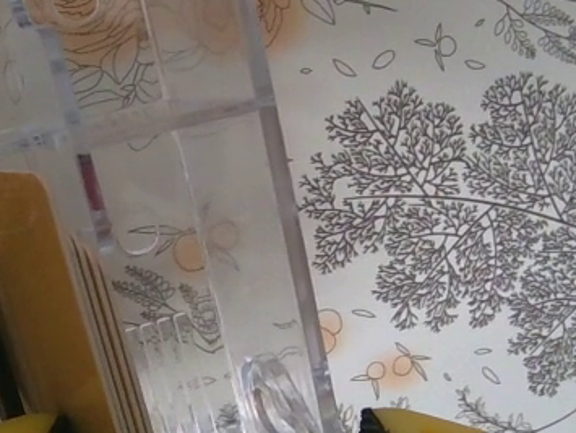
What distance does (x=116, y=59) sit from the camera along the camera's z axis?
156mm

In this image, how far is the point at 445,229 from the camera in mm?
200

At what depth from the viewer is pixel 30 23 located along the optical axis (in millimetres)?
147

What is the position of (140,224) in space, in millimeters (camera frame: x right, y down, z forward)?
(-40, 2, 167)

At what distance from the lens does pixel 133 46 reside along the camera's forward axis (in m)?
0.157

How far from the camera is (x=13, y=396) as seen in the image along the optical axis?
8.5cm

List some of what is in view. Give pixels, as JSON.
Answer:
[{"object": "clear rack", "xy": [172, 54]}]

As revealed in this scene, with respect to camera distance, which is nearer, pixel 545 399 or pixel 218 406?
pixel 218 406

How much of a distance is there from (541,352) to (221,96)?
138mm

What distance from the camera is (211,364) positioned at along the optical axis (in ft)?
0.598

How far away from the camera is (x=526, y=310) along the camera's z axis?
0.217 meters

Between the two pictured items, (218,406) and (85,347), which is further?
(218,406)

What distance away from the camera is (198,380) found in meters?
0.182

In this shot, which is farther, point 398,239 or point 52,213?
point 398,239

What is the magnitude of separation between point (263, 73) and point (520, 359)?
128 mm

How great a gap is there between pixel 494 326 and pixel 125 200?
12.5 centimetres

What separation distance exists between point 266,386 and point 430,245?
0.065 meters

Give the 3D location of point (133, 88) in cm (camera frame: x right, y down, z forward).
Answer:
(-4.0, -3.3, 15.9)
